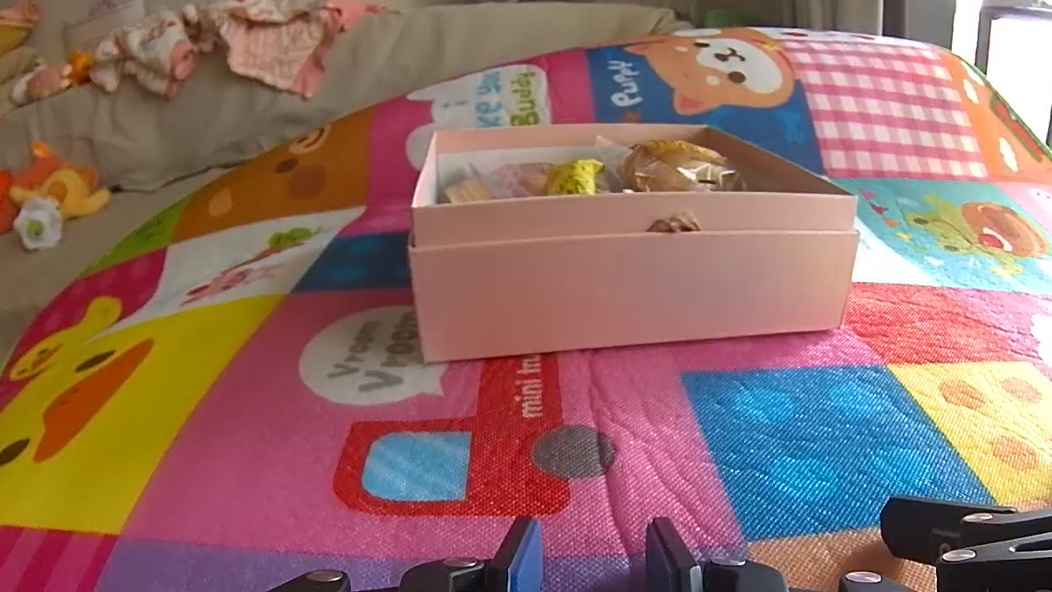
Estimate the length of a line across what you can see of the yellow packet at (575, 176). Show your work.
Physical size ≈ 3.0 cm
Endpoints: (545, 178), (599, 176)
Size in pixels = sqrt((599 - 545)^2 + (178 - 176)^2) = 54 px
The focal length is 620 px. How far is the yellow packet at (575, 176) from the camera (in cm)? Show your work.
Distance from the camera = focal length * physical size / size in pixels = 620 * 3.0 / 54 = 34.4 cm
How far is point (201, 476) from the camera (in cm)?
18.3
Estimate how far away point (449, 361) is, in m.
0.256
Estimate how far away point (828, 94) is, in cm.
51.2
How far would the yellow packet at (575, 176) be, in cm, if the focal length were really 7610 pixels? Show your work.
Distance from the camera = focal length * physical size / size in pixels = 7610 * 3.0 / 54 = 422.8 cm
